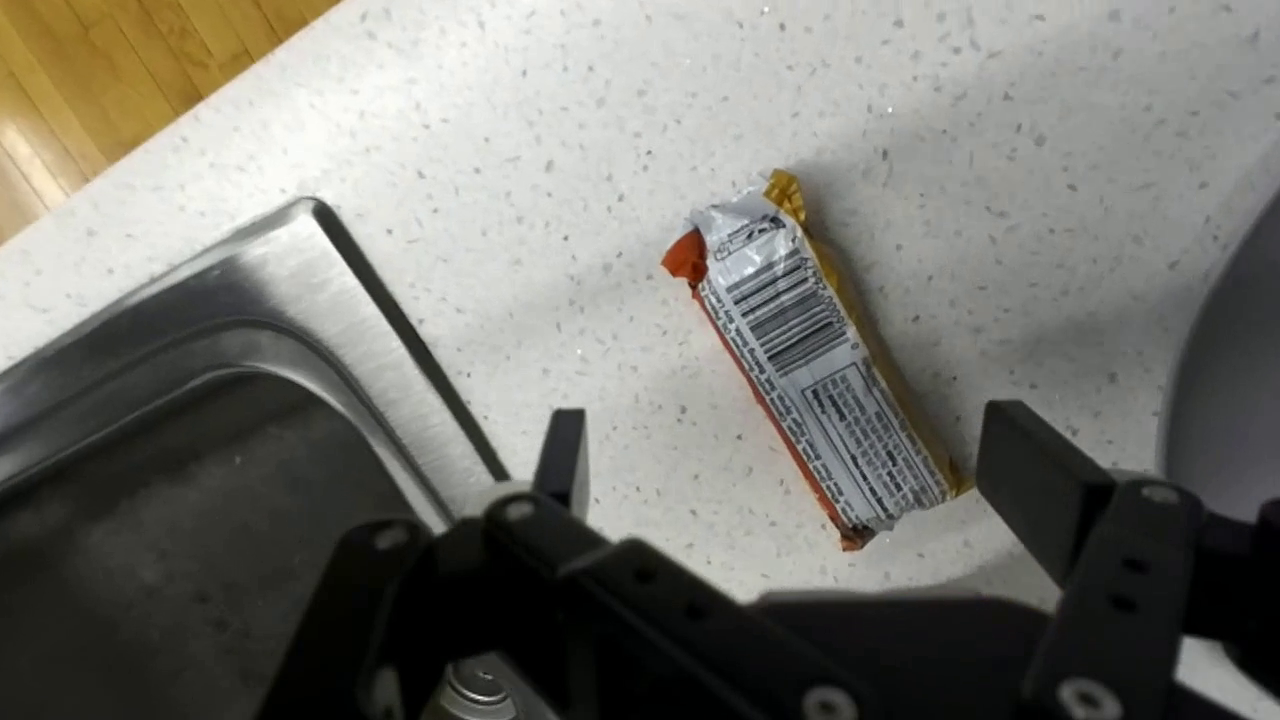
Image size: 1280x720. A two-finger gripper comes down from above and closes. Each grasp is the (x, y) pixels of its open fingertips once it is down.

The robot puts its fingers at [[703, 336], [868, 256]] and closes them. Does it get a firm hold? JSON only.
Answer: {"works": true}

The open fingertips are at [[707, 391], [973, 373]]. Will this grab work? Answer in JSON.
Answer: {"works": true}

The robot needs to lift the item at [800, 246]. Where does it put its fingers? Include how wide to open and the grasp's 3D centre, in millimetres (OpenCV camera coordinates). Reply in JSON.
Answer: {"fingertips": [[737, 406], [913, 318]], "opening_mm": 62, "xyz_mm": [56, 4, 233]}

